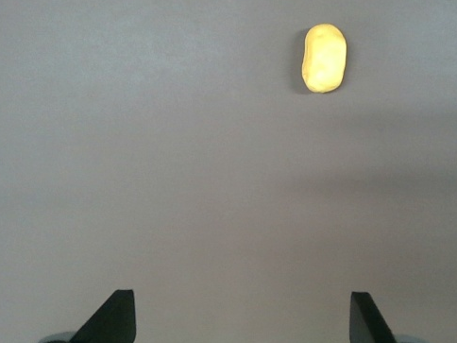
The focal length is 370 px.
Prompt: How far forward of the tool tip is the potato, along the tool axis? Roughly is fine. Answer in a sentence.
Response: Looking down the gripper's axis, the fingertips are behind the potato by 339 millimeters.

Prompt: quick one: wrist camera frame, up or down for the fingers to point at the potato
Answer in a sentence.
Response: The gripper, to aim squarely at the potato, must move in the image up.

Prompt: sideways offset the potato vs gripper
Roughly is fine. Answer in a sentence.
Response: The TCP must translate sideways to align with the potato, by 88 millimeters to the right.

